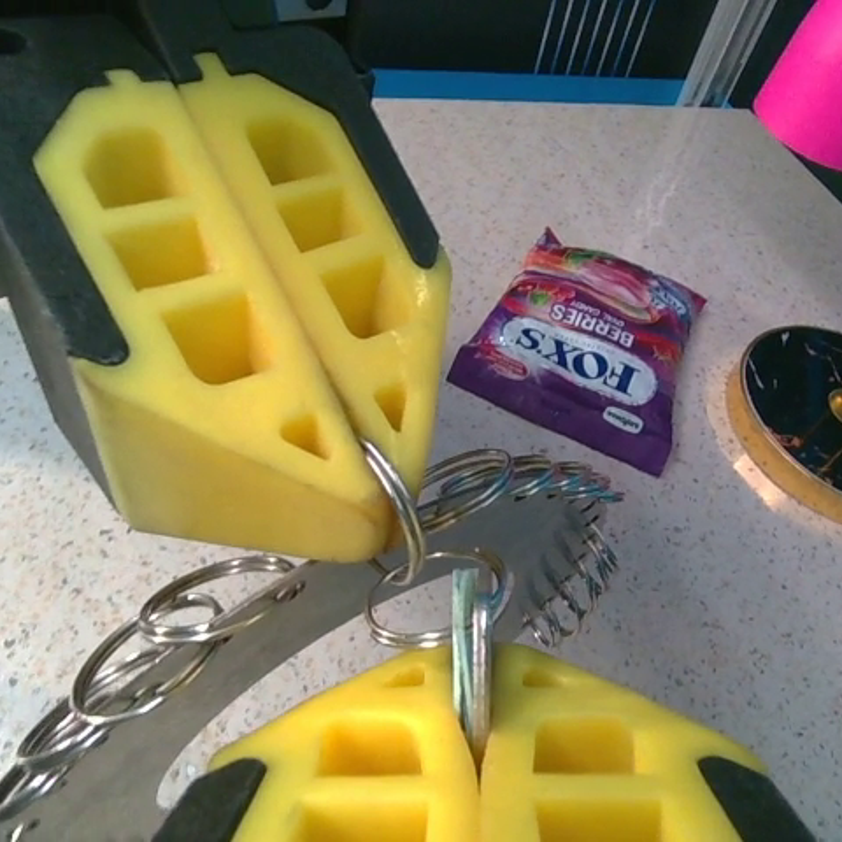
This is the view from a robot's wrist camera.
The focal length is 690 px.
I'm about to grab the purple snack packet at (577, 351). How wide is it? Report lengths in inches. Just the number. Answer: 4.6
